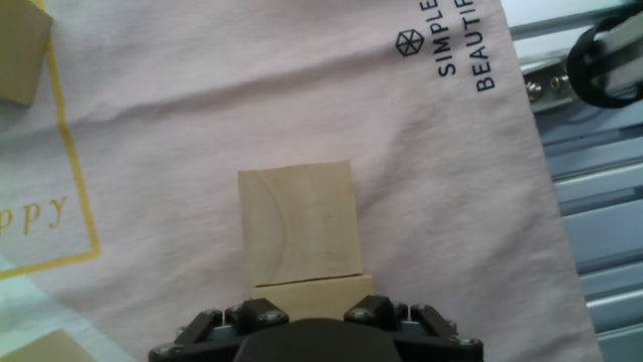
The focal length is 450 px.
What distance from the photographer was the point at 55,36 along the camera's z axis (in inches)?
11.63

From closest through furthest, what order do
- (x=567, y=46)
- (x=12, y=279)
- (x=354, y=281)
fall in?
(x=354, y=281) < (x=12, y=279) < (x=567, y=46)

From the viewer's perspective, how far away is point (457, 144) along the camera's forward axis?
297mm

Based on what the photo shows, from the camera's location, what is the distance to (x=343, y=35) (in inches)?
11.78

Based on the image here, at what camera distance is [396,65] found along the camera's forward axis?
0.299m

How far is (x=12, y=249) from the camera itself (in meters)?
0.285

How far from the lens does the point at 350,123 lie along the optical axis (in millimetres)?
297

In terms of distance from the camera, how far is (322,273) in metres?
0.232

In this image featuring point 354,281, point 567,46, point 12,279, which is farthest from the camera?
point 567,46

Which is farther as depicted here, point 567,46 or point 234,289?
point 567,46

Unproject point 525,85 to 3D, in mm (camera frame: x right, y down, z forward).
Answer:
(130, -59, 294)

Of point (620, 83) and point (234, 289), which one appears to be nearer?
point (620, 83)

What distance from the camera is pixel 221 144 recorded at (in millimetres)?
294

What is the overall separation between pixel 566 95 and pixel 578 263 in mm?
108

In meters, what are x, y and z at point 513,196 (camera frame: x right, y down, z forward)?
(0.122, 0.012, 0.294)

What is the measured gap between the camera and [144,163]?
0.955ft

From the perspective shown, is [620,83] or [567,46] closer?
[620,83]

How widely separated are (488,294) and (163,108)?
24.0 centimetres

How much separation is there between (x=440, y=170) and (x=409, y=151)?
0.078ft

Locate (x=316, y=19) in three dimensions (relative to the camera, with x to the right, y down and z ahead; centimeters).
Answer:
(-0.5, -10.4, 30.0)

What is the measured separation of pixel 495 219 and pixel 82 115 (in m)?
0.273

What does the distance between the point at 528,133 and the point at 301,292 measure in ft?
0.590

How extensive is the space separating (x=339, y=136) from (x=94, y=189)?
15.9 centimetres
